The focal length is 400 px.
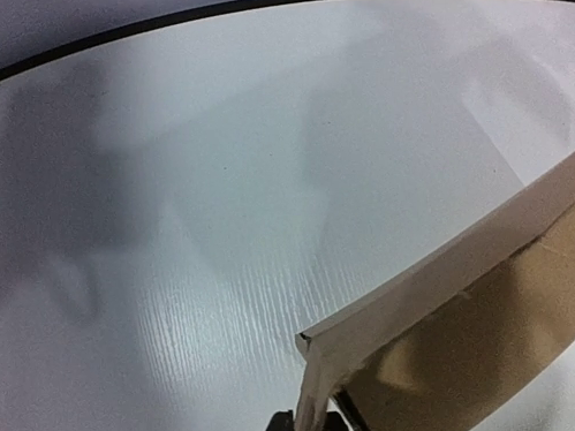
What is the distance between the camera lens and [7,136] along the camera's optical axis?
1.157 ft

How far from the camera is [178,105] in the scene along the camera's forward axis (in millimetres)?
360

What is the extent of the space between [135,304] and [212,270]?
0.073 m

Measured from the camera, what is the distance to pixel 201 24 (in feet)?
1.280

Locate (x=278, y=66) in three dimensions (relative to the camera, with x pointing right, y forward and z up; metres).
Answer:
(-0.009, 0.372, 0.147)

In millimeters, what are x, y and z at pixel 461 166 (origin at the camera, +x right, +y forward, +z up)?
(164, 346, 46)

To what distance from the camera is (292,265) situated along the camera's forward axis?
1.050 feet

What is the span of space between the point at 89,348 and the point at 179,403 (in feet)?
0.300

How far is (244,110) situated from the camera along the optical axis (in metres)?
0.359

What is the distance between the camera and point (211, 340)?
0.303 meters

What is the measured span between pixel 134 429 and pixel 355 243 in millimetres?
246

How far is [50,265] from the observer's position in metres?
0.316

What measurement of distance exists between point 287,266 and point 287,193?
0.207 ft

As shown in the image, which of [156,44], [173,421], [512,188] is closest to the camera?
[173,421]

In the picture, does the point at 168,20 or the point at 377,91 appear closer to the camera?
the point at 377,91

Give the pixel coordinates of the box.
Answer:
(509, 332)

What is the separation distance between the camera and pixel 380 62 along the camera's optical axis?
1.233 feet

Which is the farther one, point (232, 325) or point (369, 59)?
point (369, 59)
